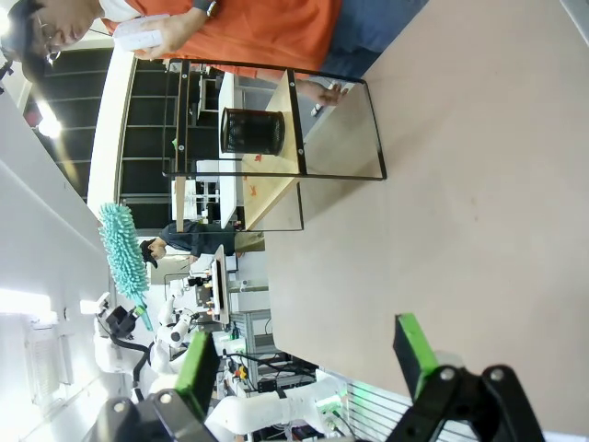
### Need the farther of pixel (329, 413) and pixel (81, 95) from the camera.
Pixel (81, 95)

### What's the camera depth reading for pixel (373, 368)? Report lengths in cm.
58.9 centimetres

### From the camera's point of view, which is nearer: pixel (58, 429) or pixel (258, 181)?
Pixel (258, 181)

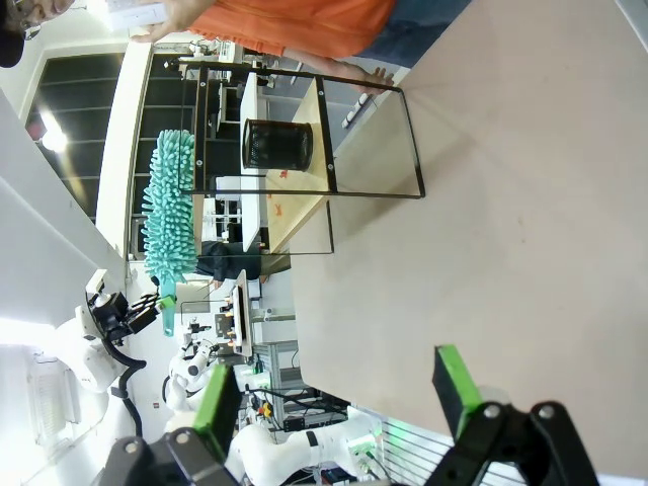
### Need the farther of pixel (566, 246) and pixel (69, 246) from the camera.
Pixel (69, 246)

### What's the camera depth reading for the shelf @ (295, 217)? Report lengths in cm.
64.8 centimetres

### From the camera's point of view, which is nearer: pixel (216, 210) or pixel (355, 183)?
Pixel (355, 183)

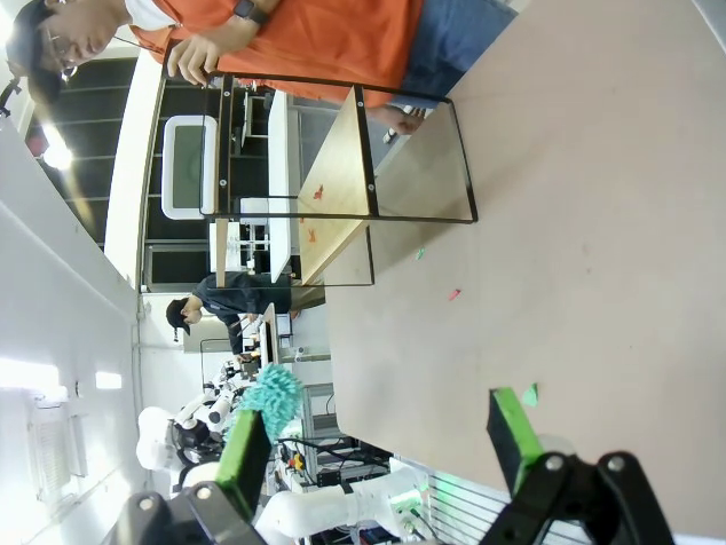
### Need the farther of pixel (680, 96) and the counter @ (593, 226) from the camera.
The counter @ (593, 226)

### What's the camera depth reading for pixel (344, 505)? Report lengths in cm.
91.2 centimetres

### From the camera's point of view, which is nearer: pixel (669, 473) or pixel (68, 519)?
Pixel (669, 473)

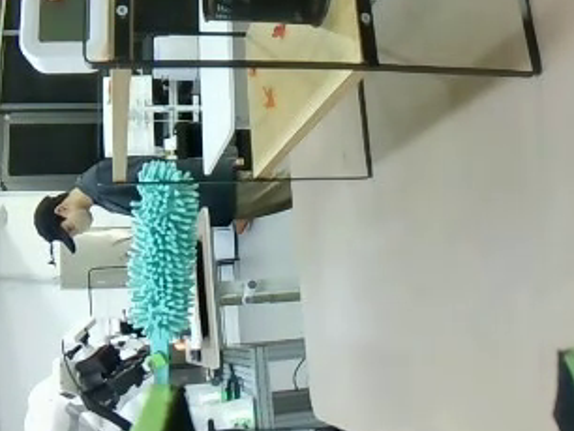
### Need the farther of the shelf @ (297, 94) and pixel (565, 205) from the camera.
The shelf @ (297, 94)

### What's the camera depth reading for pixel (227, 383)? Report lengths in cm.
274.9 centimetres

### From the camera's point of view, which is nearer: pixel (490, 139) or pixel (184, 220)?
Pixel (490, 139)

